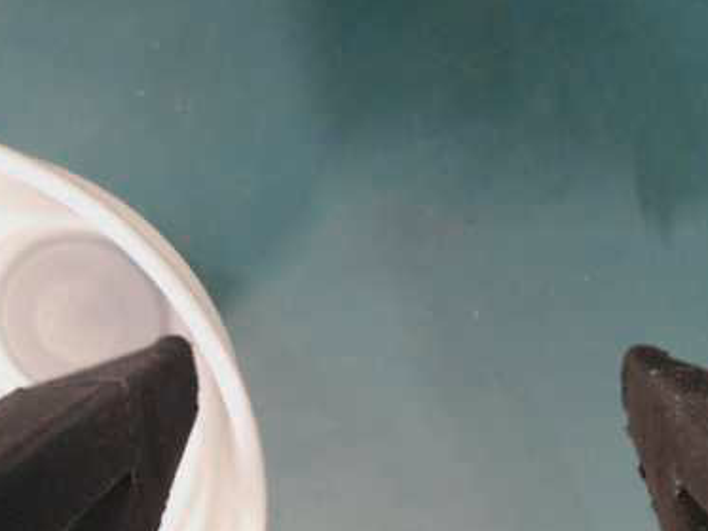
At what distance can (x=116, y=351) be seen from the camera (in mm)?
203

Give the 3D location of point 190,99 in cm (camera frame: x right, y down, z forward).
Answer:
(-2.5, -2.6, 19.7)

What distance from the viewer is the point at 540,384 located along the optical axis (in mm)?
203

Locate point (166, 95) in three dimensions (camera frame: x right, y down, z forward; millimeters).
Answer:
(-29, -26, 197)

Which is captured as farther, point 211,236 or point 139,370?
point 211,236

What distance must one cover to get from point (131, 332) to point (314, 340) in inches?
1.16

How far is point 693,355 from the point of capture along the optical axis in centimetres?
20.2

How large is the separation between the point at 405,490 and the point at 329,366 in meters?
0.03

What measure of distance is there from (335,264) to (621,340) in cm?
4.9

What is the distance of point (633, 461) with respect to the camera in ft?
0.67

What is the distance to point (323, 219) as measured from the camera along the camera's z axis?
0.20m

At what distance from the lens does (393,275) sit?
20.1cm

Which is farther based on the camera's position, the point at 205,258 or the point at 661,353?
the point at 205,258

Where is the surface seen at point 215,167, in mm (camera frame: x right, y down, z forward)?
(-22, -15, 199)

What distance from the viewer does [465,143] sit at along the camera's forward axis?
196 millimetres

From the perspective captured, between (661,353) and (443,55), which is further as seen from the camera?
(443,55)

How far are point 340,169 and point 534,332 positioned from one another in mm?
41

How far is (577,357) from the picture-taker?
0.20 m

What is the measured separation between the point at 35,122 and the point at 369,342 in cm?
6.3

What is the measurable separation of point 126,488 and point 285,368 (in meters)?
0.07

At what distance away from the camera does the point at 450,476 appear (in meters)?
0.21
